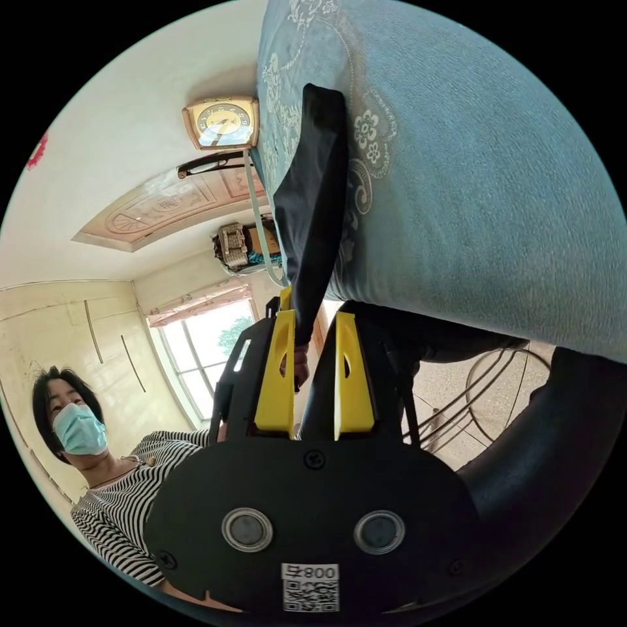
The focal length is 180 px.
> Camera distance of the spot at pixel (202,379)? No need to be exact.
Around 255 centimeters.
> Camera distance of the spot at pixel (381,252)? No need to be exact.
Around 12 centimeters.
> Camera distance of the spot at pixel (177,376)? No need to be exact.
Around 245 centimeters.
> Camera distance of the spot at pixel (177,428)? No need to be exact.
Around 214 centimeters.
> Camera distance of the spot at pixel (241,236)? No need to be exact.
Around 152 centimeters.
